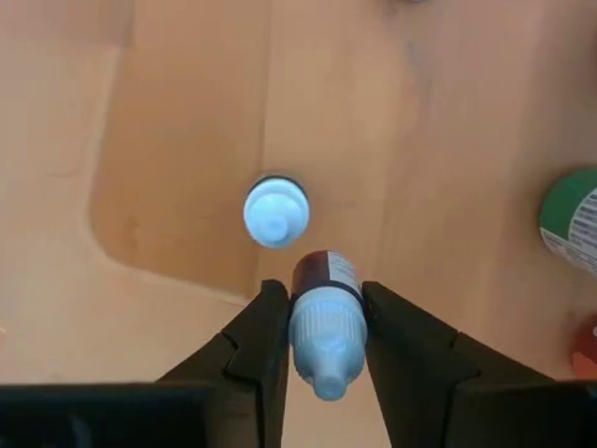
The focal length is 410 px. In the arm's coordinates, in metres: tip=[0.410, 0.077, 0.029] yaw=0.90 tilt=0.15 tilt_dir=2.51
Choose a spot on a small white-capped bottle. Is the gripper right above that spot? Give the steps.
Small white-capped bottle: at (325, 326)
Going straight down, the gripper lands at: (324, 294)
Offset right in the picture ≈ -0.002 m
Offset up in the picture ≈ 0.003 m
Picture right, in the arm's axes = (cos(yaw), sin(yaw)) = (cos(0.90), sin(0.90)) = (0.622, 0.783)
Picture up, in the arm's axes = (-sin(yaw), cos(yaw)) = (-0.783, 0.622)
Move = offset right × picture right + offset up × picture up = -0.002 × (0.622, 0.783) + 0.003 × (-0.783, 0.622) = (-0.004, 0.000) m
Target = tip + move = (0.410, 0.077) + (-0.004, 0.000) = (0.406, 0.077) m
Length of the move = √((-0.004)² + 0.000²) = 0.004 m
Lined up (within 0.02 m)? 0.004 < 0.02, so yes
